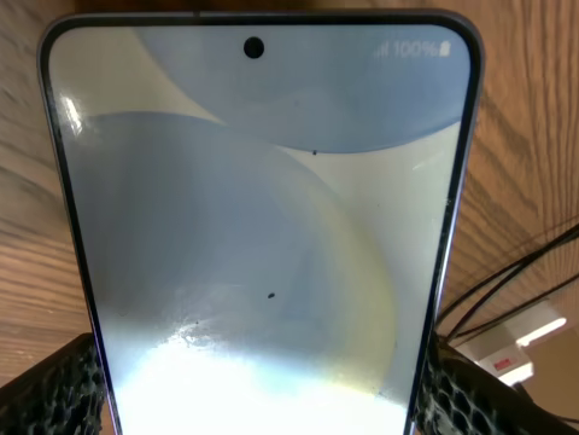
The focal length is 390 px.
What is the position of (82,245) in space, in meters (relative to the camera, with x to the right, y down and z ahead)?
(-0.042, 0.006, 0.078)

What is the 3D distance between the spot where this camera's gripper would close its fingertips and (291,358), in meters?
0.009

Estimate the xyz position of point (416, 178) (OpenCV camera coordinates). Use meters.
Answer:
(0.023, -0.007, 0.073)

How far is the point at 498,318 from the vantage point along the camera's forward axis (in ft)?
1.463

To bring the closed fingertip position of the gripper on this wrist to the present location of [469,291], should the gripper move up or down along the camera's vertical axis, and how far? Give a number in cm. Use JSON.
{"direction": "down", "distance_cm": 2.5}

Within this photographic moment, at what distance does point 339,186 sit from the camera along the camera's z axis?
73mm

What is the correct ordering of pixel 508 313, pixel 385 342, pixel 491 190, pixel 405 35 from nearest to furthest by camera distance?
pixel 405 35, pixel 385 342, pixel 491 190, pixel 508 313

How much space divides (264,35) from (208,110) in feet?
0.051

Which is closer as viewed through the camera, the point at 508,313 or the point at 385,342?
the point at 385,342

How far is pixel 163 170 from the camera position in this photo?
0.072 m

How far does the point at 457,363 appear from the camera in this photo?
80mm

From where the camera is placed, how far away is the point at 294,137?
7.0 cm

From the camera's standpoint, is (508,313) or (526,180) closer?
(526,180)

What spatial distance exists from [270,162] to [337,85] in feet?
0.057

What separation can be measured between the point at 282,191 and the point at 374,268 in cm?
2.5

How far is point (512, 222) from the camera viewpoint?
0.240 m

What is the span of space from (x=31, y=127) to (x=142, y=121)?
39mm

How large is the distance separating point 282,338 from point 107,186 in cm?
4.9

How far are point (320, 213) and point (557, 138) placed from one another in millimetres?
161

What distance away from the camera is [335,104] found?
68mm

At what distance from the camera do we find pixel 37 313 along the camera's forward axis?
141 mm

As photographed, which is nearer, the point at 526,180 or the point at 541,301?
the point at 526,180

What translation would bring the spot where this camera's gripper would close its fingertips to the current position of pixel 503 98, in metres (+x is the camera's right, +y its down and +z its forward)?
(0.083, -0.077, 0.050)

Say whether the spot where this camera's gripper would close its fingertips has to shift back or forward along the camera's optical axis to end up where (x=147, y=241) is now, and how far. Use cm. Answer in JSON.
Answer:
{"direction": "back", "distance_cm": 1.8}

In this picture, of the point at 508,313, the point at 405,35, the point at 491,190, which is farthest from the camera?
the point at 508,313

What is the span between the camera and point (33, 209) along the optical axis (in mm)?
105

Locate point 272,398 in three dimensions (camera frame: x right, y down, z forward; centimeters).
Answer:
(-0.4, 4.3, 9.3)
